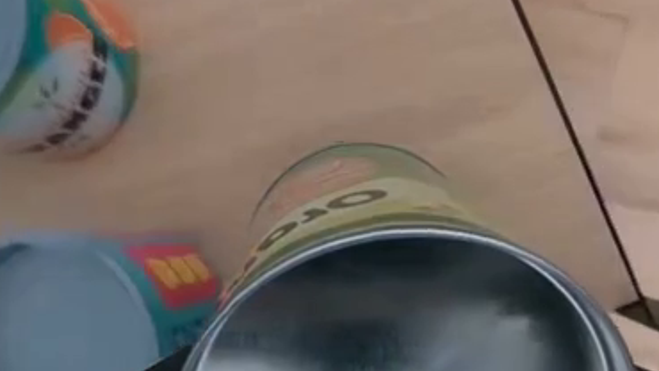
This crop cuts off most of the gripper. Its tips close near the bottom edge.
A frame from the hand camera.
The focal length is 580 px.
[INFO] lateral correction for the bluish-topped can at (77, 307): left
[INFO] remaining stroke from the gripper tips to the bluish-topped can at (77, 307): 4.5cm
